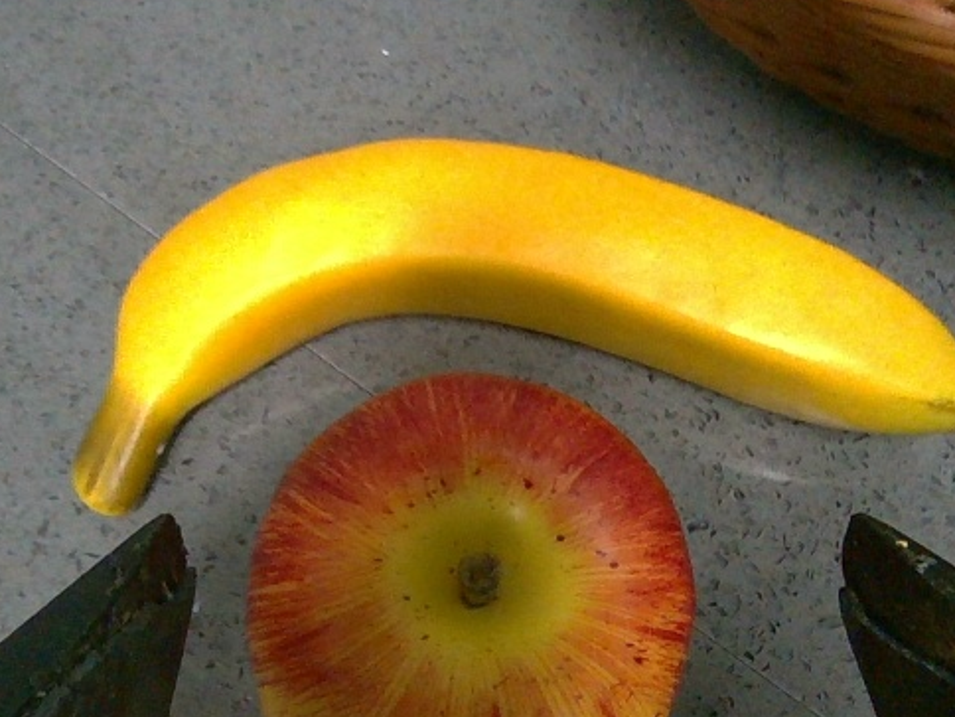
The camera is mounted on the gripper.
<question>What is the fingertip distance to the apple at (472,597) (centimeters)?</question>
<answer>1.2 centimeters, roughly.</answer>
